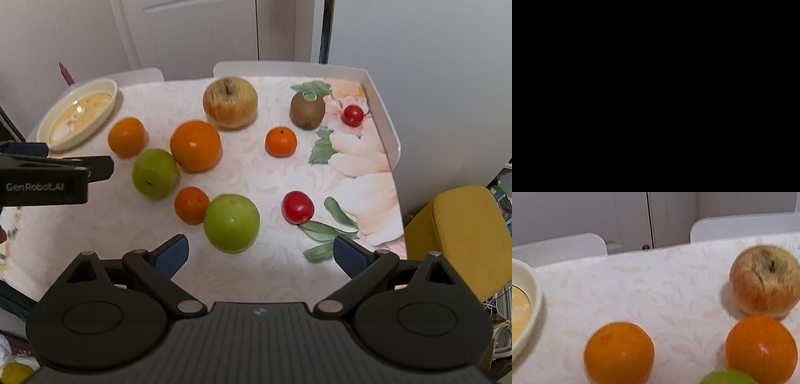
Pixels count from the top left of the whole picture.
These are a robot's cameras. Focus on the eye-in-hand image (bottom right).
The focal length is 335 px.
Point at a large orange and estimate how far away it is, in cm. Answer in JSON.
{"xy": [761, 351], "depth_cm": 24.4}
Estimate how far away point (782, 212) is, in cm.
51.6
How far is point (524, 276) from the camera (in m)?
0.355
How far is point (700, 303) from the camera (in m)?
0.344
